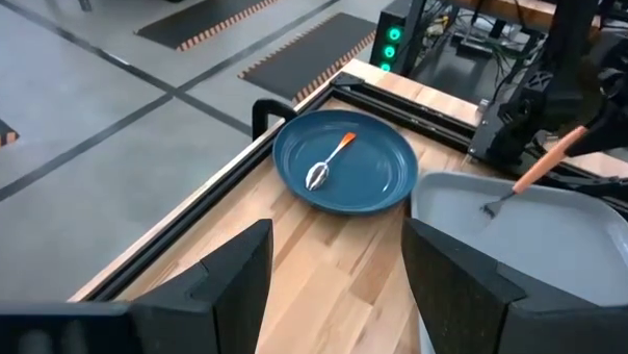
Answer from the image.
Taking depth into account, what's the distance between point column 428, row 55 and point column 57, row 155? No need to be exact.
roughly 8 feet

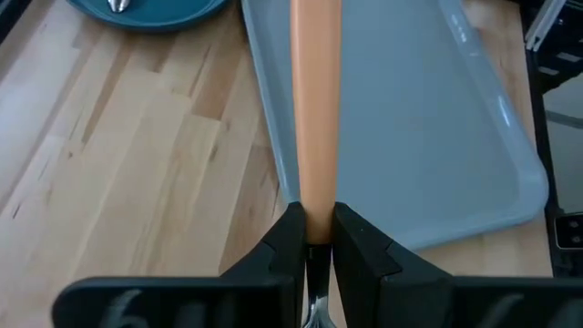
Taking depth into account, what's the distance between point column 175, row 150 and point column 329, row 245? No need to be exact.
roughly 1 foot

